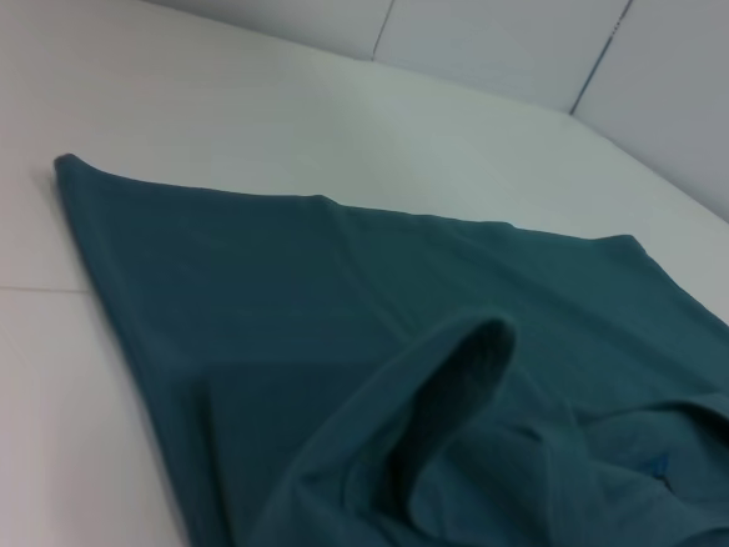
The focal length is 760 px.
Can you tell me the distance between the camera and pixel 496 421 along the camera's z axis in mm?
395

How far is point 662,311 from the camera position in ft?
2.034

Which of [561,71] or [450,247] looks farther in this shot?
[561,71]

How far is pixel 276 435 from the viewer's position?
326 mm

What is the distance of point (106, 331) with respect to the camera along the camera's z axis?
0.349 m

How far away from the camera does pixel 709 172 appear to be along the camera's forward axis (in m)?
1.047

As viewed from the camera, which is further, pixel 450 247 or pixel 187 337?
pixel 450 247

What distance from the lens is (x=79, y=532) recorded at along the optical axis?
254mm

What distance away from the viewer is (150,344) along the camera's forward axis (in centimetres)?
35.0

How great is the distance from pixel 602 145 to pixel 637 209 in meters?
0.259

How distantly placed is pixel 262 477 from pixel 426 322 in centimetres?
18.5

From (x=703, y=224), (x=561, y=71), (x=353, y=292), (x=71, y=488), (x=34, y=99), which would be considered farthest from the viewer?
(x=561, y=71)

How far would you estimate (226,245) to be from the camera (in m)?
0.455

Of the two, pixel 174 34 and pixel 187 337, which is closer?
pixel 187 337

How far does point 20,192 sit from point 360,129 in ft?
1.297

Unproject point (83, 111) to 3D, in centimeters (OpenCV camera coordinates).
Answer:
(-20.1, -11.5, 54.9)

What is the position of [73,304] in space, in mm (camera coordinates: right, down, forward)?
(-136, 14, 358)

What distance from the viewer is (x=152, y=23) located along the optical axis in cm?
80.6

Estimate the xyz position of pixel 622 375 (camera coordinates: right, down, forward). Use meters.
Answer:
(0.167, 0.066, 0.496)

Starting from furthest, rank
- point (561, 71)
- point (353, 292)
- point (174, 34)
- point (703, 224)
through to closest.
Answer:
point (561, 71), point (703, 224), point (174, 34), point (353, 292)

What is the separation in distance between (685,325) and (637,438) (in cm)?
22.3

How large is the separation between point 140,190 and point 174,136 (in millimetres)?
112

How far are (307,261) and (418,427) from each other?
19.0 cm
